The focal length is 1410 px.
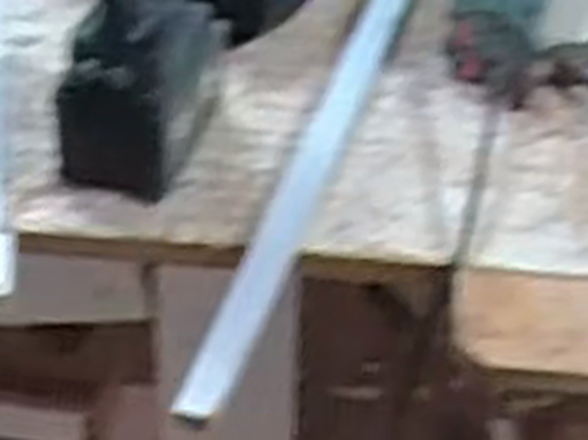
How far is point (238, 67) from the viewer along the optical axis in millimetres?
1078

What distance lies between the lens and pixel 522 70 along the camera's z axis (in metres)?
1.088

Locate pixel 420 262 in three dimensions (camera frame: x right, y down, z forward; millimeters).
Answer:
(85, 28, 949)

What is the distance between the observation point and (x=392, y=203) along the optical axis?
977 mm

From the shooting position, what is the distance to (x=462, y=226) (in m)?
0.960

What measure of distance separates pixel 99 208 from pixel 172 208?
0.164 feet

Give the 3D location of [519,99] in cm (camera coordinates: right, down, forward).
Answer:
(17.1, -9.2, 107.6)

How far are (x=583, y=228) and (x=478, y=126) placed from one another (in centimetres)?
12.5

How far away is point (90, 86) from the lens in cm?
93.1

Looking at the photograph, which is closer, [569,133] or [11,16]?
[569,133]

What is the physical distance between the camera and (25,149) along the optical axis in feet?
3.323

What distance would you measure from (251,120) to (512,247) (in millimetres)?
223

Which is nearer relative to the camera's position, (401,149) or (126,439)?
(401,149)

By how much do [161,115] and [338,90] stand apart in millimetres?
150

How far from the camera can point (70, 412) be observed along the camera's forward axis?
122.2 cm

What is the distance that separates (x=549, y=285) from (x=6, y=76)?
45.7 centimetres

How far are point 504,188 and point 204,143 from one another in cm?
21.6

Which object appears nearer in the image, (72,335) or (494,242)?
(494,242)

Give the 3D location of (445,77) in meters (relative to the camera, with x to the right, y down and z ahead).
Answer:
(0.117, -0.109, 1.086)

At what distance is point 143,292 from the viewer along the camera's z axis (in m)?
1.055

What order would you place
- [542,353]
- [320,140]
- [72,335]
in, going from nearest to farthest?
[542,353] < [320,140] < [72,335]

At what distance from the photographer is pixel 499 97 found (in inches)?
42.34

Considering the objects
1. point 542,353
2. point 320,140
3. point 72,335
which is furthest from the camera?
point 72,335
